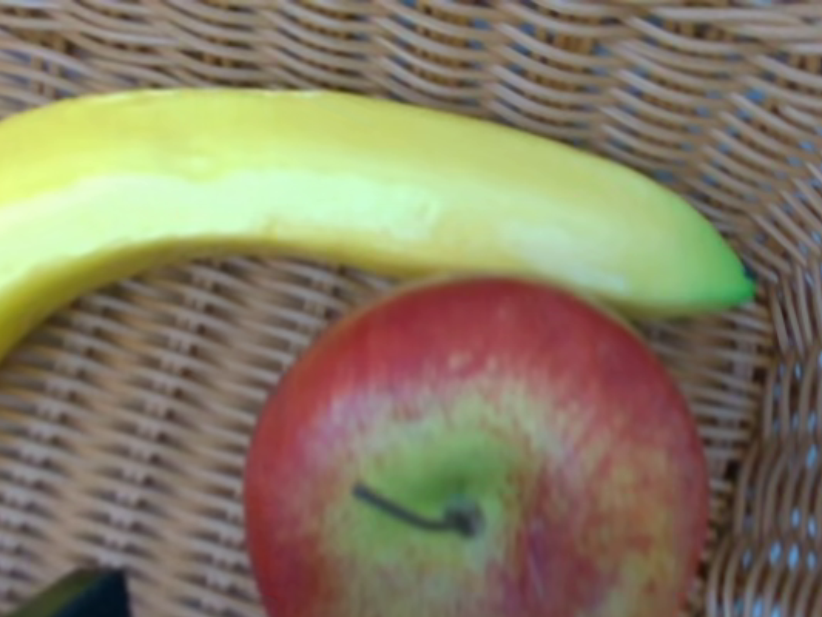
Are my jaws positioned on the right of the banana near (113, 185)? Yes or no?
yes

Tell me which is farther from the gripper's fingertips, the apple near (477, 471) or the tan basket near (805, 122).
the tan basket

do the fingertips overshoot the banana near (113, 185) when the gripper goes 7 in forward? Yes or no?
yes

